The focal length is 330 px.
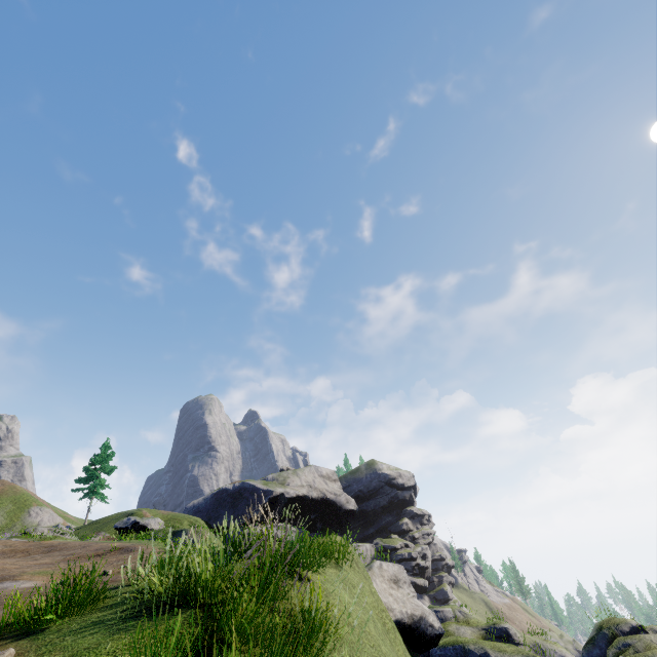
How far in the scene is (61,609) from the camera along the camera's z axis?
4.86 meters

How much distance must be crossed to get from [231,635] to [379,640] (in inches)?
172

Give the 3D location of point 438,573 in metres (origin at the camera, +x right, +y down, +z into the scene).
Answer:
(20.99, 46.56, 62.47)

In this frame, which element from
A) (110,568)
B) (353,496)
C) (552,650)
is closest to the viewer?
(110,568)

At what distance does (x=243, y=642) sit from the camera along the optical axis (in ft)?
13.7

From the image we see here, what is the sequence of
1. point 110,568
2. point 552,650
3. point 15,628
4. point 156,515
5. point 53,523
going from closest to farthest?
point 15,628
point 110,568
point 552,650
point 156,515
point 53,523

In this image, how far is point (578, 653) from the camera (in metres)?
65.4

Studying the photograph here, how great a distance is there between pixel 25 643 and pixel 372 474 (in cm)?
6709

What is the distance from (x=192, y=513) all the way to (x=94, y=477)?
1483 centimetres

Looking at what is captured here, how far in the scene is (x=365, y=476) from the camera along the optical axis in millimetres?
65000

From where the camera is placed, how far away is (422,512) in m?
66.2

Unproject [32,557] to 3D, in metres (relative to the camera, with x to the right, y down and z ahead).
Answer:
(-14.34, 11.11, 15.91)

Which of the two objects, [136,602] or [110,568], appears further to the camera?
[110,568]

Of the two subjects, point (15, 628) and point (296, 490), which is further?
point (296, 490)

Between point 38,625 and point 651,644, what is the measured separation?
26.3m

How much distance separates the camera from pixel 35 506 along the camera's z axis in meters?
49.6

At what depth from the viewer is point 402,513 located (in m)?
64.1

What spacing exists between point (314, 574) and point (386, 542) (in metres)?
58.0

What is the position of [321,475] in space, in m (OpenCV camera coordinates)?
(-1.19, 26.26, 58.56)

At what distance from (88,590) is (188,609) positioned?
83.1 inches

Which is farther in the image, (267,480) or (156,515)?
(267,480)

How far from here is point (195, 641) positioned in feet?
12.1

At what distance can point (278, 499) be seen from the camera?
47875mm
